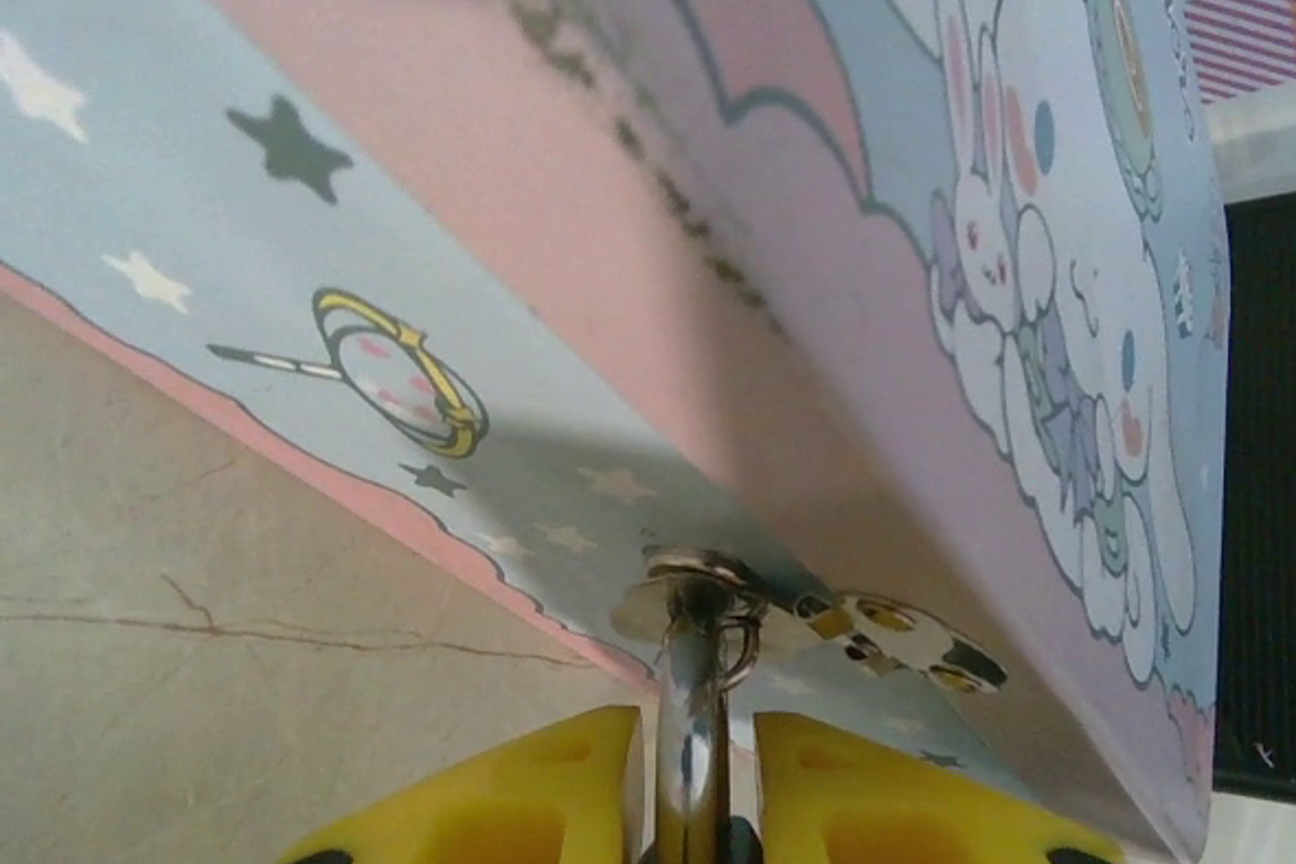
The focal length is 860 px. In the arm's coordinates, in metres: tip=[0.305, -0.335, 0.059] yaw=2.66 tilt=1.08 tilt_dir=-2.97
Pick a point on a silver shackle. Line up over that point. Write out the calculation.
Silver shackle: pixel (694, 674)
Where the gripper would land: (466, 721)
Error right in the picture ≈ -0.014 m (measured parallel to the ground, though from here the point appears right of the landing spot)
Error up in the picture ≈ 0.012 m
Picture right, in the arm's axes = (cos(yaw), sin(yaw)) = (cos(2.66), sin(2.66)) = (-0.886, 0.463)
Picture up, in the arm's axes = (-sin(yaw), cos(yaw)) = (-0.463, -0.886)
Move = error right × picture right + error up × picture up = -0.014 × (-0.886, 0.463) + 0.012 × (-0.463, -0.886) = (0.007, -0.017) m
Target = tip + move = (0.305, -0.335) + (0.007, -0.017) = (0.312, -0.352) m
Length of the move = √(0.007² + (-0.017)²) = 0.018 m
Already lined up (within 0.02 m)? 0.018 < 0.02, so yes
